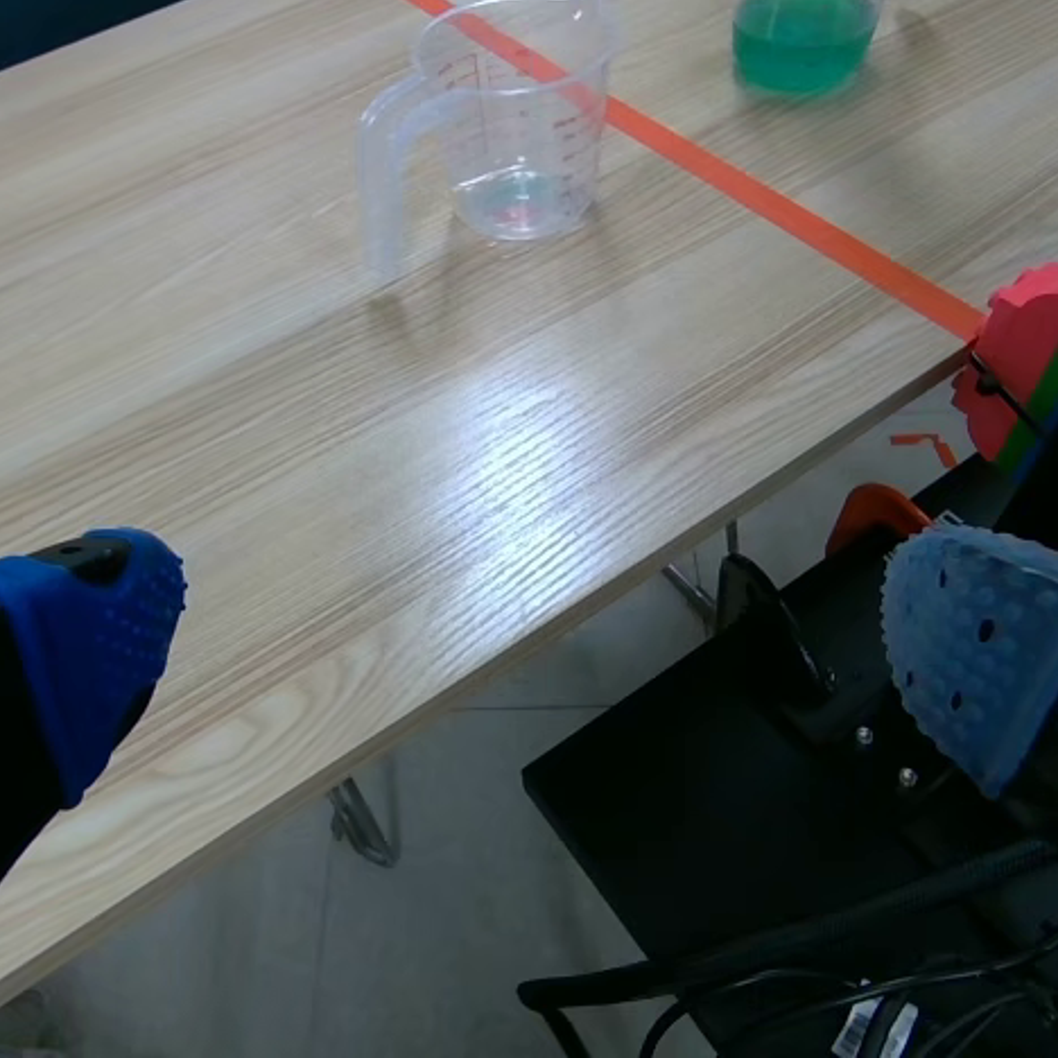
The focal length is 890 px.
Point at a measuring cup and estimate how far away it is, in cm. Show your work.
Location: (518, 64)
Endpoints: (360, 148), (603, 122)
Span in pixels = √((603 - 360)² + (148 - 122)²) = 244 px
Real span ≈ 11.2 cm
Depth = focal length × real span / span in pixels = 890 × 11.2 / 244 = 40.9 cm
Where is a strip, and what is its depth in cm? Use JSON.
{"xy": [740, 186], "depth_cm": 45.5}
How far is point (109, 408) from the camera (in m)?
0.408
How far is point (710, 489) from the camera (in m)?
0.346
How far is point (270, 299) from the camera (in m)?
0.441
